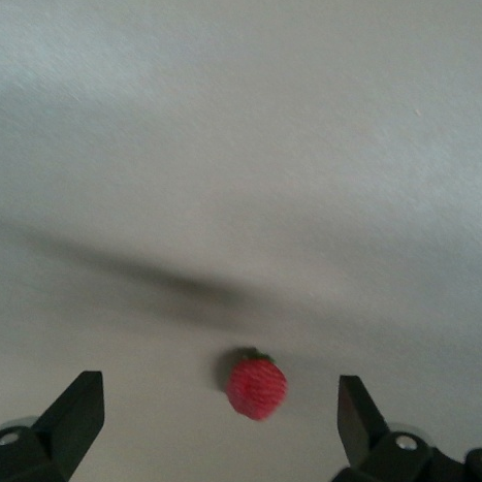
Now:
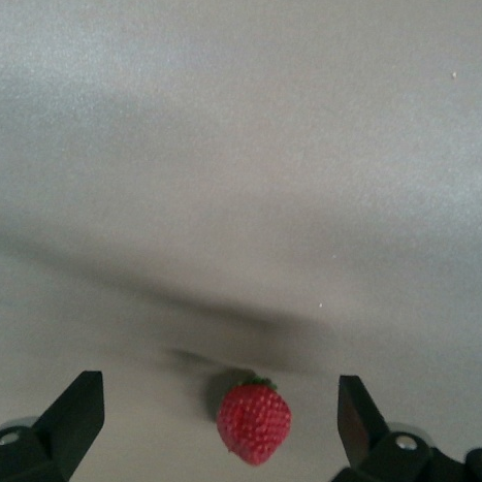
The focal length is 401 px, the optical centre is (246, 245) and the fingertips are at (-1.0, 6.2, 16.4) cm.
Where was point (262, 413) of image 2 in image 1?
[264, 380]
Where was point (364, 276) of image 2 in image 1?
[346, 270]
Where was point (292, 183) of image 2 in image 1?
[287, 193]
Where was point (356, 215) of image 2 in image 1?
[339, 220]
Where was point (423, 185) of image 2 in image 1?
[393, 198]
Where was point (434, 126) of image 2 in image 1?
[401, 152]
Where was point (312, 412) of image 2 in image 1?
[303, 381]
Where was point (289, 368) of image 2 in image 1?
[285, 346]
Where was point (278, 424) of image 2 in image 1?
[276, 389]
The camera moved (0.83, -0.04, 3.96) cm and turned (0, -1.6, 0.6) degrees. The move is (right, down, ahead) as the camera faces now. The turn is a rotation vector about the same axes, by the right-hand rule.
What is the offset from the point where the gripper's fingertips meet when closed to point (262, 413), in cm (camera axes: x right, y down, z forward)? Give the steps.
Match in image 1: (264, 380)
Lens distortion: small
Corrected for the turn = (264, 380) rotated by (0, 1.6, -0.6) degrees = (277, 380)
Shift in y = 380 − 413 = -33 px
Pixels from centre = 380 − 245 = 135 px
Depth = (focal length × move down − pixels from centre × move ahead) / shift = (401 × (-0.04) − 135 × 3.96) / (-33) = (-16.04 − 534.6) / (-33) = -550.64 / (-33) = 16.7 cm
Right of the camera = (x − centre x) × depth / focal length = (262 − 246) × 16.7 / 401 = 0.7 cm
Down from the camera = (y − centre y) × depth / focal length = (413 − 245) × 16.7 / 401 = 7.0 cm
Offset = (right, down, depth) − fingertips = (0.7, 7.0, 16.7) − (-1.0, 6.2, 16.4) = (1.7, 0.8, 0.3) cm
Between the fingers? yes
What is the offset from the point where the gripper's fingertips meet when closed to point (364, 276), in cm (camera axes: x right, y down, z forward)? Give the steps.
Match in image 1: (346, 270)
Lens distortion: small
Corrected for the turn = (346, 270) rotated by (0, 1.6, -0.6) degrees = (358, 269)
Shift in y = 269 − 276 = -7 px, too small to triangulate
Depth ≈ 17.1 cm
Right of the camera = (x − centre x) × depth / focal length = (364 − 246) × 17.1 / 401 = 5.0 cm
Down from the camera = (y − centre y) × depth / focal length = (276 − 245) × 17.1 / 401 = 1.3 cm
Offset = (right, down, depth) − fingertips = (5.0, 1.3, 17.1) − (-1.0, 6.2, 16.4) = (6.0, -4.9, 0.7) cm
Between the fingers? no
